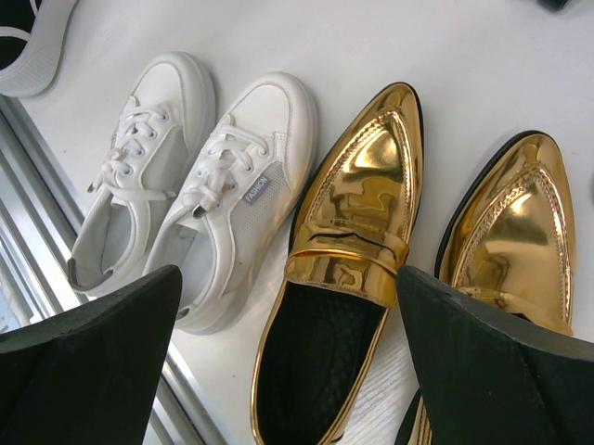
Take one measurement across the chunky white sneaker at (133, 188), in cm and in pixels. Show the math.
Physical size ≈ 22.7 cm
Endpoints: (83, 291), (196, 61)
Apparent size = √((196 - 83)² + (291 - 61)²) = 256 px
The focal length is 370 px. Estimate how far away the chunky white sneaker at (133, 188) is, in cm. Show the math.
Distance = focal length · physical size / apparent size = 370 · 22.7 / 256 = 32.8 cm
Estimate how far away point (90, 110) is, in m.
0.399
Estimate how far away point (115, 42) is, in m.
0.404
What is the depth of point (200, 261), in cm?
32.3
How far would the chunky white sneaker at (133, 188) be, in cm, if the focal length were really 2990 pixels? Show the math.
Distance = focal length · physical size / apparent size = 2990 · 22.7 / 256 = 265.1 cm
